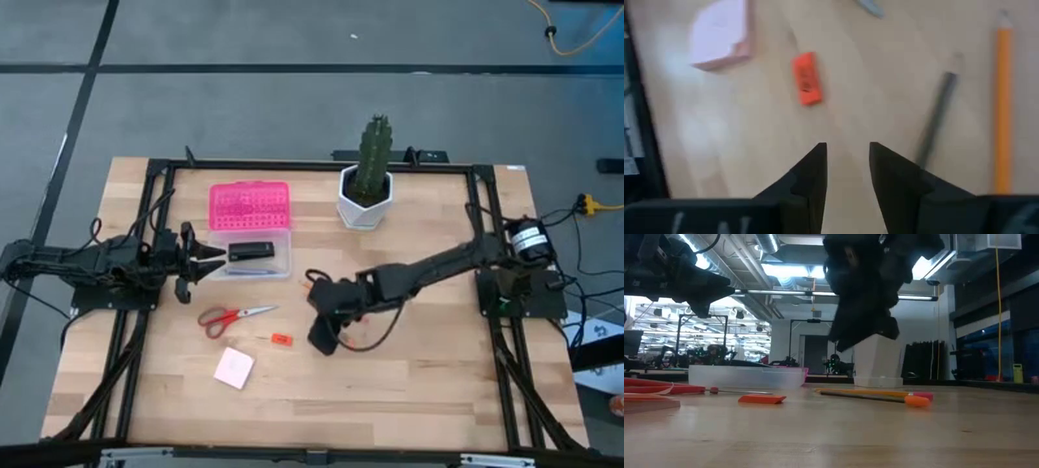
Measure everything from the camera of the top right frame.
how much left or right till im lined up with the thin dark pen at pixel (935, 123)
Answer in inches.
3 inches right or so.

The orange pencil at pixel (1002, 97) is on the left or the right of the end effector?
right

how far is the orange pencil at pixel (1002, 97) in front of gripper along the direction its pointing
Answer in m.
Around 0.04 meters forward.

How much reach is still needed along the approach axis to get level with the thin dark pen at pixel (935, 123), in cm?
5 centimeters.

